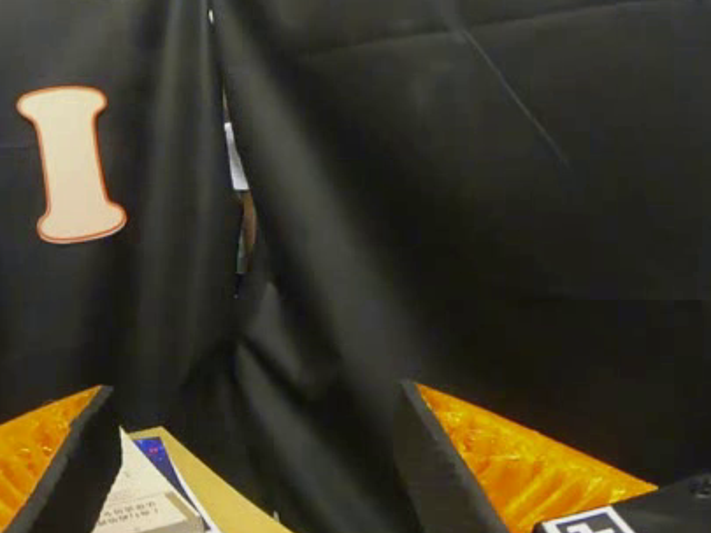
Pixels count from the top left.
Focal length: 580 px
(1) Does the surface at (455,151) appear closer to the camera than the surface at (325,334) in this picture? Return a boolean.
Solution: true
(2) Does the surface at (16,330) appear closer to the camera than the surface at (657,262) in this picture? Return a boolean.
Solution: false
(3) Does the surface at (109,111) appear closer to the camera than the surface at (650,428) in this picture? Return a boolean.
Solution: false
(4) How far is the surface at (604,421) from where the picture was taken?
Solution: 70.2 cm
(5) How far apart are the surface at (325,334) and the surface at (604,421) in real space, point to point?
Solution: 50.6 cm
